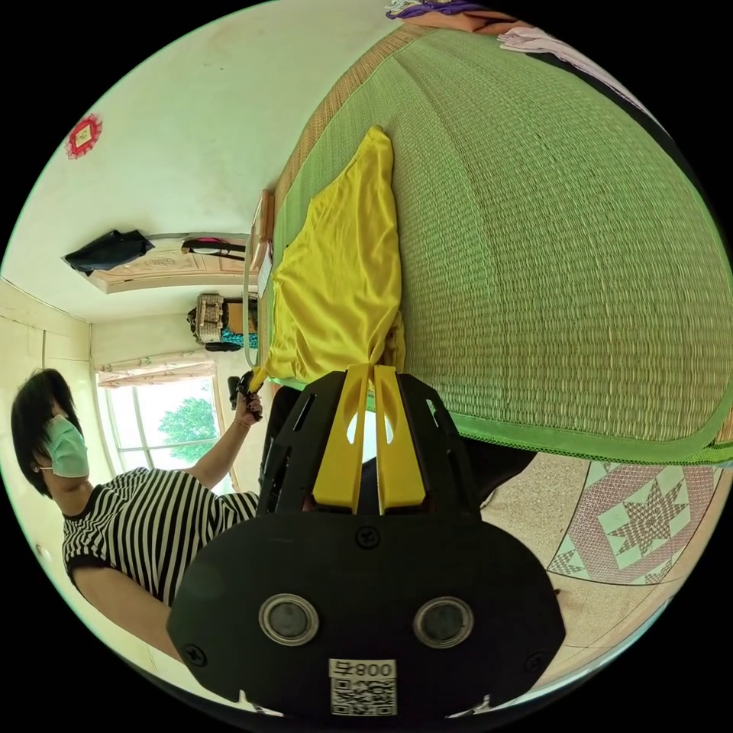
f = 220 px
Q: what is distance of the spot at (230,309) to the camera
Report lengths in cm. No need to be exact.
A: Approx. 272 centimeters.
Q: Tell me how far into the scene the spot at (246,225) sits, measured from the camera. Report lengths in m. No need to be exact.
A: Approx. 1.35 meters.
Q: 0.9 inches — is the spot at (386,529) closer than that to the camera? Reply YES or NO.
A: NO.
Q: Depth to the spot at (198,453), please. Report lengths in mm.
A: Approx. 3200 millimeters.
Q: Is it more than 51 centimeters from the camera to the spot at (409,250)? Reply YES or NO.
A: NO.
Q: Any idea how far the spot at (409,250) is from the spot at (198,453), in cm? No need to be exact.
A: Approx. 479 centimeters.
